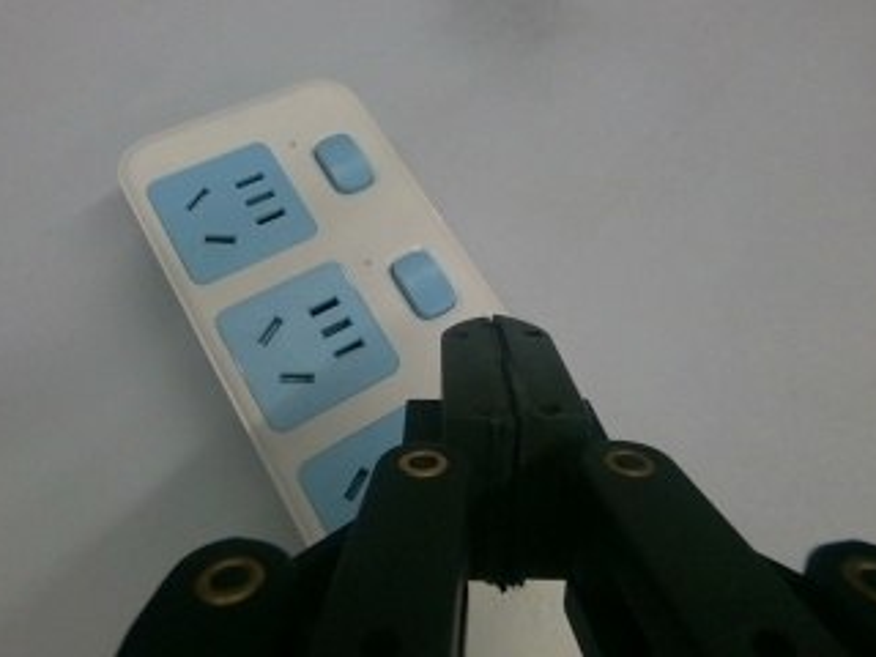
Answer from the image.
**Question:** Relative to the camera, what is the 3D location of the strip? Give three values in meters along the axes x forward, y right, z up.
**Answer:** (0.149, -0.042, 0.014)

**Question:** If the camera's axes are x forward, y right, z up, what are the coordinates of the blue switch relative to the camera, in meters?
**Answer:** (0.154, -0.003, 0.011)

